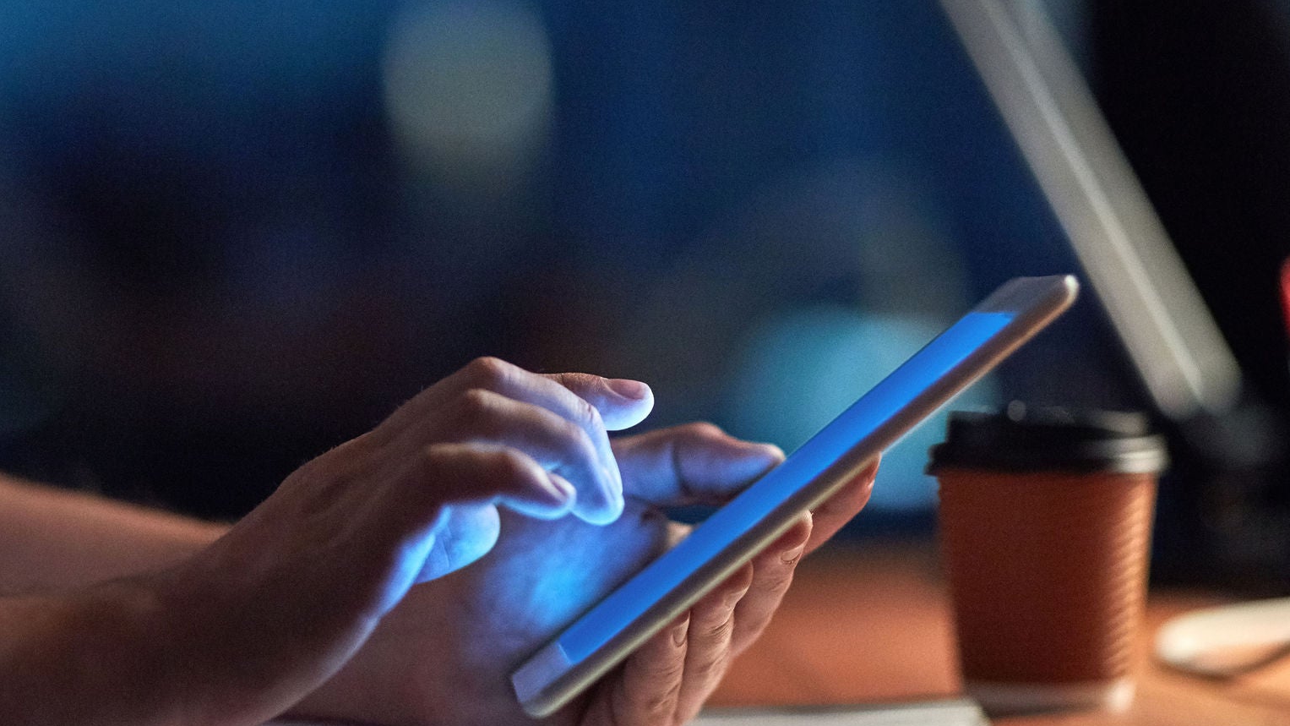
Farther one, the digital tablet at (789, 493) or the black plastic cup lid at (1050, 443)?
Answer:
The black plastic cup lid
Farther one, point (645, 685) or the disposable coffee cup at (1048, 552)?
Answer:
The disposable coffee cup at (1048, 552)
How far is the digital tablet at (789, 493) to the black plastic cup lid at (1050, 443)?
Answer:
Approximately 20.6 cm
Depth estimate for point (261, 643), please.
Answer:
Approximately 54.3 cm
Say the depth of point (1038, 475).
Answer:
Approximately 70.3 cm
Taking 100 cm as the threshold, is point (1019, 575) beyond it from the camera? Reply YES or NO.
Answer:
NO
